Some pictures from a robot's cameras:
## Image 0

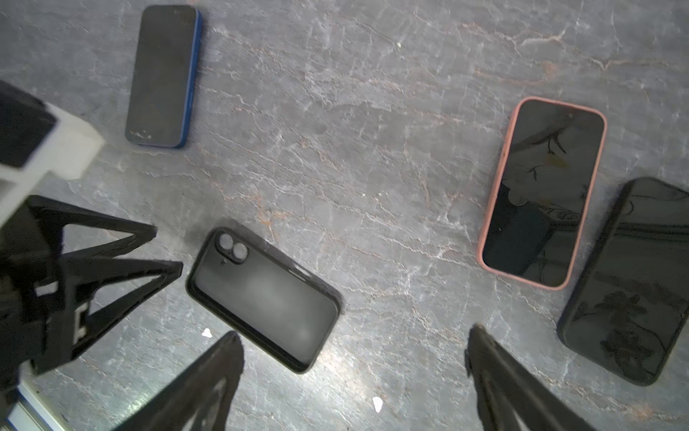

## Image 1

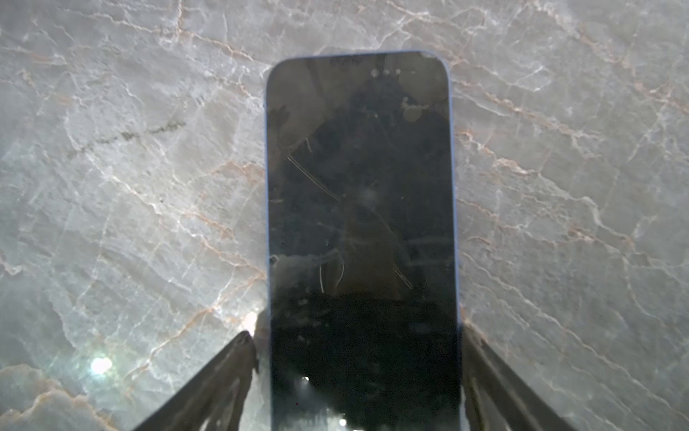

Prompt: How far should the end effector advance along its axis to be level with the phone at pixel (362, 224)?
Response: 1.9 cm

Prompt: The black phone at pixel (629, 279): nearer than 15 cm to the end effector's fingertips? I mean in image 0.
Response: no

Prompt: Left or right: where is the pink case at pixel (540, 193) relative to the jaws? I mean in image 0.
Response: right

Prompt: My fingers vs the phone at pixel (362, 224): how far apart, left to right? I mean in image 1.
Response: right: 0.5 cm

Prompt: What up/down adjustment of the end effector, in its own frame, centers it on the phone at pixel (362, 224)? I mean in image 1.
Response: up: 4.0 cm

